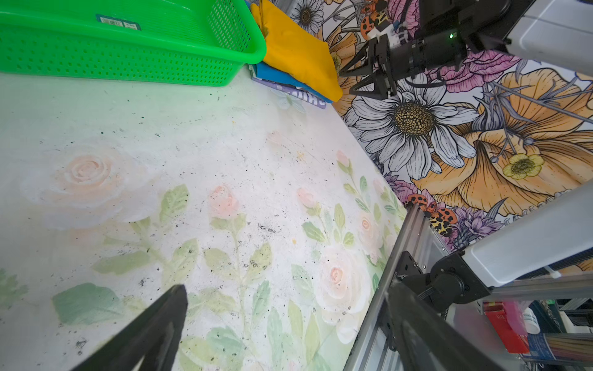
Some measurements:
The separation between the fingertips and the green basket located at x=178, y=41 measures 291 mm.
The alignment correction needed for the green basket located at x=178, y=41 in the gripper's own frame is 131 mm to the left and 113 mm up.
